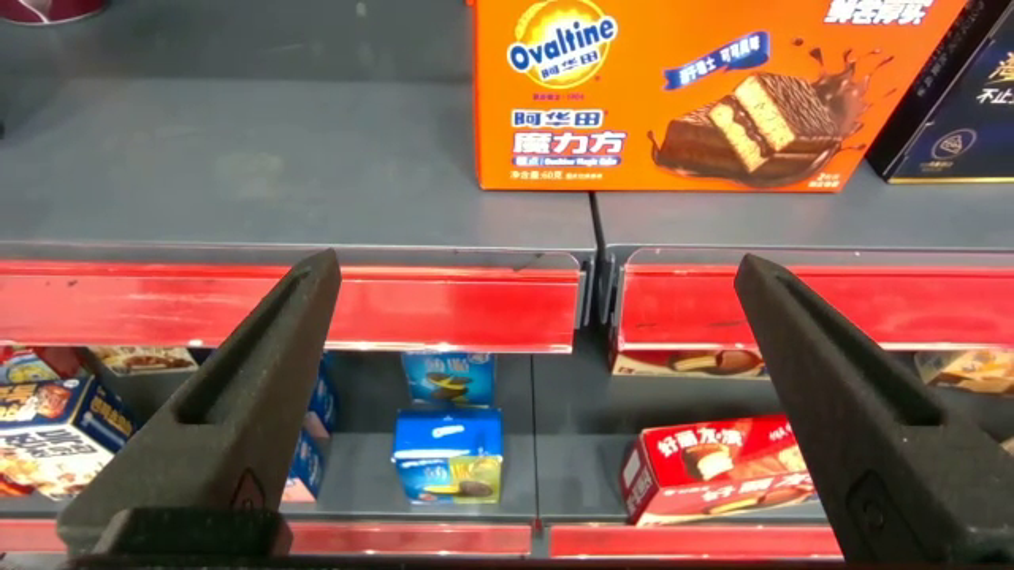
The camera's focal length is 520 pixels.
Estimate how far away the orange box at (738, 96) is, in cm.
21.7
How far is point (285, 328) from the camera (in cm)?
9.4
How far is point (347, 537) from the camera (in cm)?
55.4
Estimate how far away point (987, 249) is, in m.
0.233
